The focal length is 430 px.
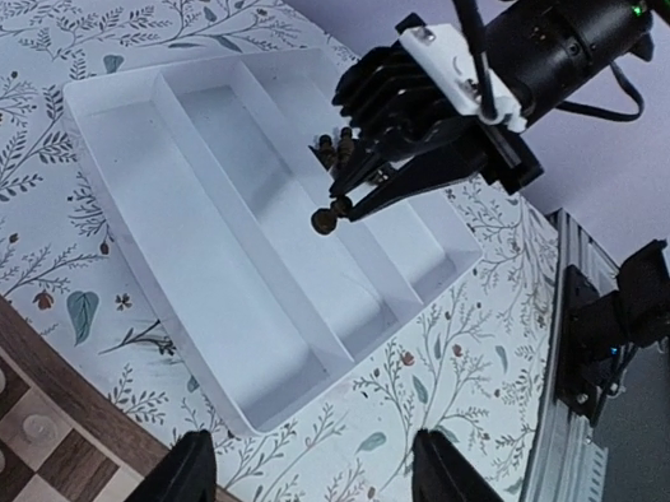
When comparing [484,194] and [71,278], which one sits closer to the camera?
[71,278]

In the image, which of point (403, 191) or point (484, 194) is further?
point (484, 194)

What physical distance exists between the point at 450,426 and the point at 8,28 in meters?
0.51

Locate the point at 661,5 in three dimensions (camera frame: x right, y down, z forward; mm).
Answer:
(159, -114, 145)

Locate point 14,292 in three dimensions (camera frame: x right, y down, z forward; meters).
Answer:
(-0.186, 0.026, 0.206)

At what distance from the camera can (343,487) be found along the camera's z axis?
0.823ft

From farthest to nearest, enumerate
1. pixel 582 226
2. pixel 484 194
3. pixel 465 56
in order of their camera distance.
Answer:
pixel 582 226 > pixel 484 194 > pixel 465 56

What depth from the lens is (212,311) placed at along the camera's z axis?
26.5 centimetres

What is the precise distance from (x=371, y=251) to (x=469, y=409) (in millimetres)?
154

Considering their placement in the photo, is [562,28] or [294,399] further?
[294,399]

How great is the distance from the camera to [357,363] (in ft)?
0.86

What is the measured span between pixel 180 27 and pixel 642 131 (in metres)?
0.59

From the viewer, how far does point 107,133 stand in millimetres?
284

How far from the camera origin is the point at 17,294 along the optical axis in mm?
206

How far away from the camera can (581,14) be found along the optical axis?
0.536 feet

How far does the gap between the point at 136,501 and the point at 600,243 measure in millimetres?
720

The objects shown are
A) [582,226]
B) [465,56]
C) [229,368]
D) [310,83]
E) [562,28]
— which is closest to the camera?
[465,56]

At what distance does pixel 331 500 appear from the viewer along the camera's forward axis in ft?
0.80

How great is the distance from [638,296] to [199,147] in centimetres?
42.3

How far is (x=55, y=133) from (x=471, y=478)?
32.6cm

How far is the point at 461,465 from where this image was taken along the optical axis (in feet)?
0.25

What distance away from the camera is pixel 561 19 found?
6.63 inches

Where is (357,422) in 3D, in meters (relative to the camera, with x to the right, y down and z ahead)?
(0.016, 0.116, 0.278)
